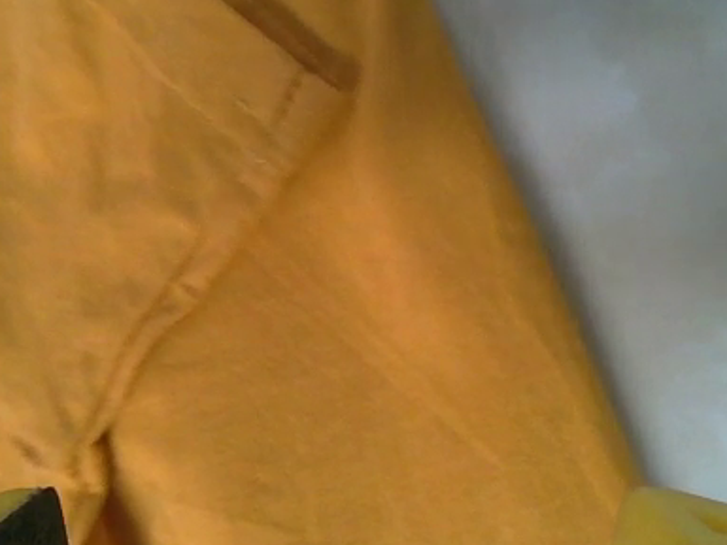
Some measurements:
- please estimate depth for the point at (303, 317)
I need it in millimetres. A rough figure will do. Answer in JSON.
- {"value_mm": 167}
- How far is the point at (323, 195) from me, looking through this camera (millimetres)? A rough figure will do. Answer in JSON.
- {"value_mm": 160}
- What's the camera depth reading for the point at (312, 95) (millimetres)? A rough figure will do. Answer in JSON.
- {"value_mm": 152}
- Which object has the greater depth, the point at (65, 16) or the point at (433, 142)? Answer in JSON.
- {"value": "point at (65, 16)"}
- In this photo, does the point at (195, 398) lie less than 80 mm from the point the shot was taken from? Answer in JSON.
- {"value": false}
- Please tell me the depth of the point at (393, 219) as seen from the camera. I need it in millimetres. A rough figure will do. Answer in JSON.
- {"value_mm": 154}
